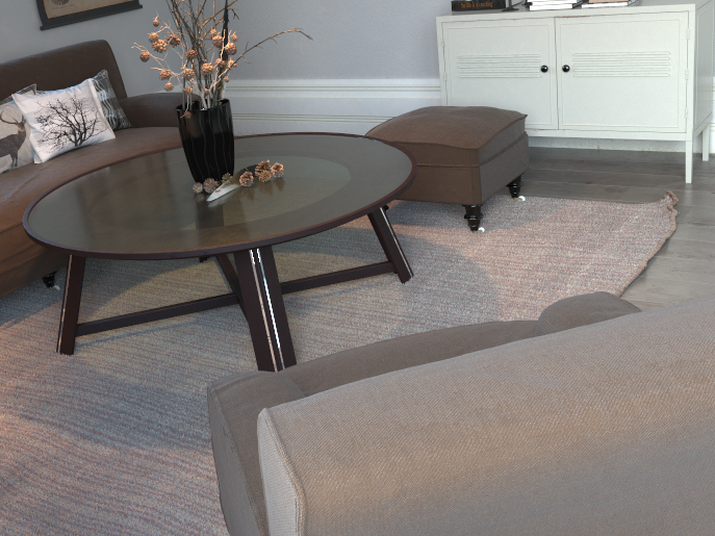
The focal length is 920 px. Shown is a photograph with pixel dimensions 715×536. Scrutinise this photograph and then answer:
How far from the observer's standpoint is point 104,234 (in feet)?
8.70

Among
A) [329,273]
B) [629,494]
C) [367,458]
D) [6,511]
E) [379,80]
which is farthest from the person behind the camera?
[379,80]

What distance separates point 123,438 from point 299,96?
342 cm

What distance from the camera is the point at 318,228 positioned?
2.52 metres

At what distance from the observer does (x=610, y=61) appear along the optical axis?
4.04m

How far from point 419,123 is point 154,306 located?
130 cm

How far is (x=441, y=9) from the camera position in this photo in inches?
193

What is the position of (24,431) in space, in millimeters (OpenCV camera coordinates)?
(-933, 459, 2544)

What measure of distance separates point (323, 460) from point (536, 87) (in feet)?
11.7

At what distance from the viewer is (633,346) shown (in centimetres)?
108

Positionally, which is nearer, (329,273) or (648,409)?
(648,409)

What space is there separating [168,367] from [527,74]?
2.28 meters

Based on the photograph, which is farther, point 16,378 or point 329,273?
point 329,273

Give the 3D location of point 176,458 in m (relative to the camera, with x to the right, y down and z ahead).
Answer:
(-0.47, 0.49, 2.37)

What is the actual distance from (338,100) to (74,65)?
1.64 metres

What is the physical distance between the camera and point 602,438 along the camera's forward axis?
3.25 feet

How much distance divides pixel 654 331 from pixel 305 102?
180 inches

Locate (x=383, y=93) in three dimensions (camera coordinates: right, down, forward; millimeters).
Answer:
(147, -992, 5229)

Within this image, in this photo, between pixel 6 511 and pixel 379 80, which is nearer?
pixel 6 511

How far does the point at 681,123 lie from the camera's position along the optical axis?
3988mm

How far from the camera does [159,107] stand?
4.32 m

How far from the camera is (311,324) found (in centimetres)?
307

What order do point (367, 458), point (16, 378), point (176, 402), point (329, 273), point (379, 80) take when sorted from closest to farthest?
point (367, 458), point (176, 402), point (16, 378), point (329, 273), point (379, 80)
